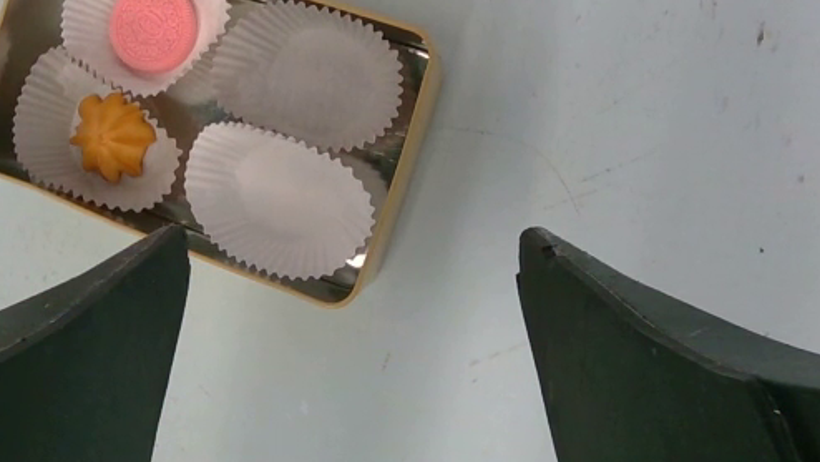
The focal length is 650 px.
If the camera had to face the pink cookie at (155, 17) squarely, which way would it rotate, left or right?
left
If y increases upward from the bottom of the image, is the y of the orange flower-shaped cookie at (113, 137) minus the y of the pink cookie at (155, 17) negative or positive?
negative
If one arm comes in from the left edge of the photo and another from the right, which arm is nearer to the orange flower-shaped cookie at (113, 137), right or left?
left
